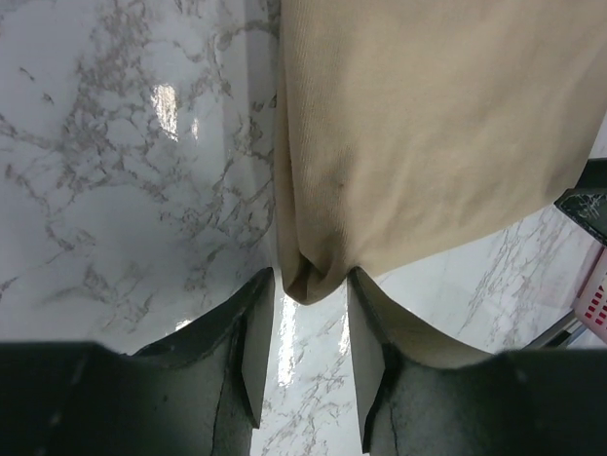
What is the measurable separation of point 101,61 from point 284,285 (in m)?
0.096

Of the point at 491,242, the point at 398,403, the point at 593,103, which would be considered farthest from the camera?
the point at 491,242

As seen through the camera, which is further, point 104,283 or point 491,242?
point 491,242

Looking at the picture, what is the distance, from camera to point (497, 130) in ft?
0.608

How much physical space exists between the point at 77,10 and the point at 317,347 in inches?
6.41

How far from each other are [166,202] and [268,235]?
0.136ft

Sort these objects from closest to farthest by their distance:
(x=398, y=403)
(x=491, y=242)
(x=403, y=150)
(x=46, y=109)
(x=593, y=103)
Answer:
(x=398, y=403) < (x=46, y=109) < (x=403, y=150) < (x=593, y=103) < (x=491, y=242)

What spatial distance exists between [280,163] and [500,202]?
13.7 centimetres

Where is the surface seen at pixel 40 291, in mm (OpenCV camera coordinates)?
(-72, 17, 105)

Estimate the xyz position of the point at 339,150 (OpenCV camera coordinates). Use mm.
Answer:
(12, -27, 132)

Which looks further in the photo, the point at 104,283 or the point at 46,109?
the point at 104,283

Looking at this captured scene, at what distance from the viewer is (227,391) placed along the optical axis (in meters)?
0.075

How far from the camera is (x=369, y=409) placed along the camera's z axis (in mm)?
97

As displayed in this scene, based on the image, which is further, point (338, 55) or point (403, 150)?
point (403, 150)

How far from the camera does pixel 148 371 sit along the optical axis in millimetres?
43

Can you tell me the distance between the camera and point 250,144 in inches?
4.93

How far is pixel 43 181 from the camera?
9.5 cm

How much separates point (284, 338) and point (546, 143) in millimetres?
183

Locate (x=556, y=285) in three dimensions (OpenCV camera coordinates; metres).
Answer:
(0.286, 0.065, 0.419)

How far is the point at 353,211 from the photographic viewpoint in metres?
0.142

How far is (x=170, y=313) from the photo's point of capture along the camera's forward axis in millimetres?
133

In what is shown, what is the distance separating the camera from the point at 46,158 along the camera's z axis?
94 mm

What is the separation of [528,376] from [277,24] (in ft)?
0.374
